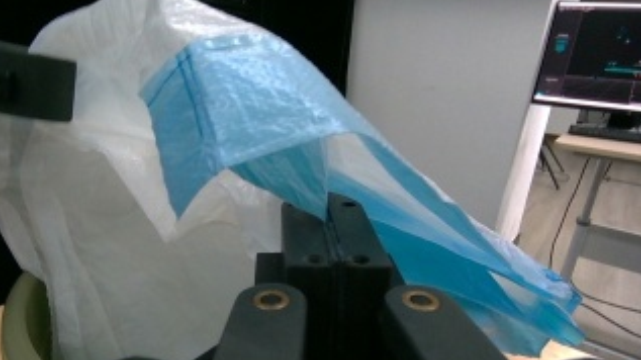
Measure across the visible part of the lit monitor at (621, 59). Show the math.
Real size ~ 34.7 cm
Endpoints: (620, 109), (623, 2)
Apparent size = sqrt((623 - 620)**2 + (109 - 2)**2) = 107 px
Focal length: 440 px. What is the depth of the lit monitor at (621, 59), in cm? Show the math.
Distance = focal length * real size / apparent size = 440 * 34.7 / 107 = 142.7 cm
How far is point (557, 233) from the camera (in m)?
2.447
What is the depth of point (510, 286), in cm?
13.7
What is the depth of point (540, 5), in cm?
150.1
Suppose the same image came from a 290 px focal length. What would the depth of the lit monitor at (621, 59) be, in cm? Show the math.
Distance = focal length * real size / apparent size = 290 * 34.7 / 107 = 94.0 cm
